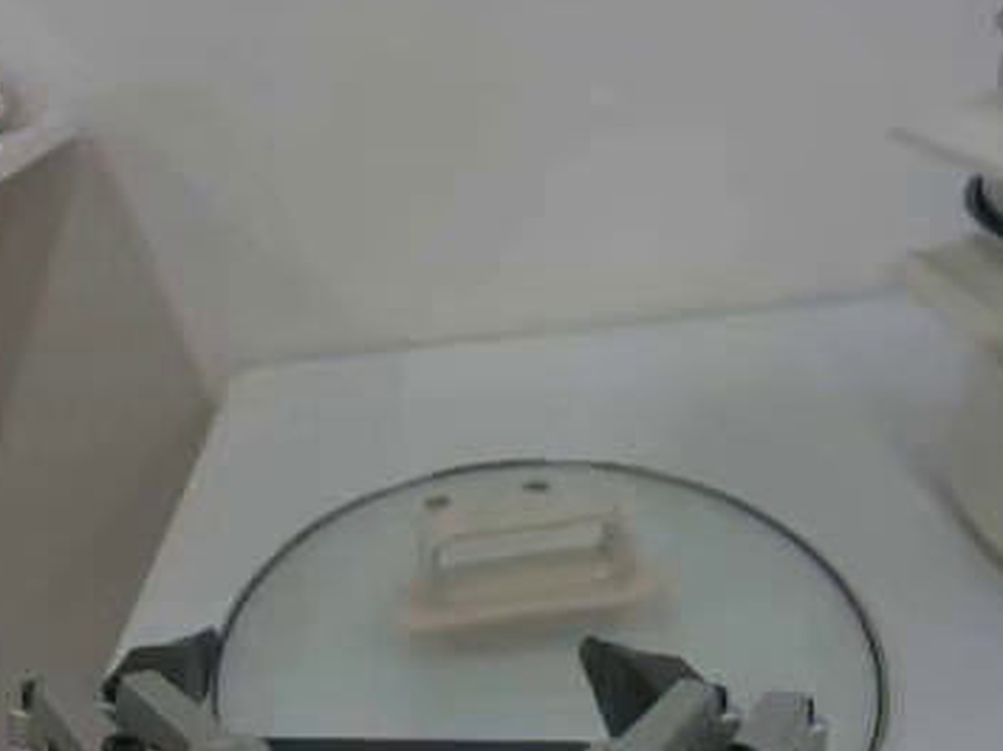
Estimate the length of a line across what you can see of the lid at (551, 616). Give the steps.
True size ≈ 27.8 cm
Opposite edges: (261, 572), (881, 668)
Apparent size = √((881 - 261)² + (668 - 572)²) = 627 px
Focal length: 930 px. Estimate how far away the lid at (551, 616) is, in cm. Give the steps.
Depth = focal length × true size / apparent size = 930 × 27.8 / 627 = 41.2 cm
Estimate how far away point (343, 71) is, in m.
0.602
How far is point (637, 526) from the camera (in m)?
0.463
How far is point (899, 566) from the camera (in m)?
0.412
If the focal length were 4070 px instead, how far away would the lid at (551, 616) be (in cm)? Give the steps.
Depth = focal length × true size / apparent size = 4070 × 27.8 / 627 = 180.5 cm
